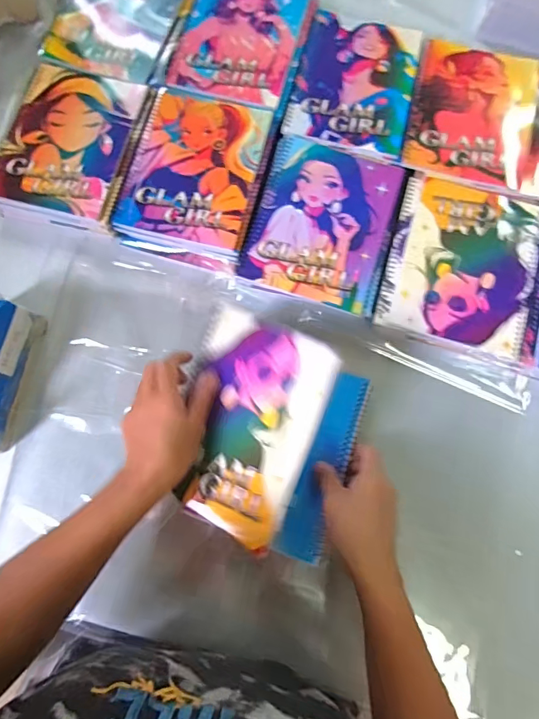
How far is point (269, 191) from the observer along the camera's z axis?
519 mm

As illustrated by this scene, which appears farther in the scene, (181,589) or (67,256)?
(67,256)

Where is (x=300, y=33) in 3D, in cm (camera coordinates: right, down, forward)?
(4.1, -43.4, 57.5)

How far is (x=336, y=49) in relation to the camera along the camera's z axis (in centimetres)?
56.9

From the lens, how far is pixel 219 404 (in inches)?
17.10

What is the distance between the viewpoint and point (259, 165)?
0.53 metres

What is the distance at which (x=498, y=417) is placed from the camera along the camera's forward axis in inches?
19.87

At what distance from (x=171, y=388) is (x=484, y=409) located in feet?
1.15

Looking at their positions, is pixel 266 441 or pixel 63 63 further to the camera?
pixel 63 63

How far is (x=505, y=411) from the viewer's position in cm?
50.4

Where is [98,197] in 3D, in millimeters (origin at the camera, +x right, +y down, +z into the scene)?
(-203, -193, 513)

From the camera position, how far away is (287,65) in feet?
1.85

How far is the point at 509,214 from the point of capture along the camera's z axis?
1.706ft

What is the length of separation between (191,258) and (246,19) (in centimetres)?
34.2

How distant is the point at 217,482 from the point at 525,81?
0.62 metres

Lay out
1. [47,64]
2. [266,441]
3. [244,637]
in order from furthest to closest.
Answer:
[47,64]
[244,637]
[266,441]

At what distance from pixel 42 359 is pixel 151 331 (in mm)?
128

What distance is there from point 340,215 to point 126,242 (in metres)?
0.26

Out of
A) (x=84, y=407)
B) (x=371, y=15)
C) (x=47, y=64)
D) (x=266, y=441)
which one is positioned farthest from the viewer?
(x=371, y=15)

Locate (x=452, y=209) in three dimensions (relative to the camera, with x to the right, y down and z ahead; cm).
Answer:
(21.8, -18.1, 52.9)

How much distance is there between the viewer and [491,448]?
507 mm

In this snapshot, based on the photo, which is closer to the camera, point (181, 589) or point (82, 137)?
point (181, 589)

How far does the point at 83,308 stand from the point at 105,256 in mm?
69
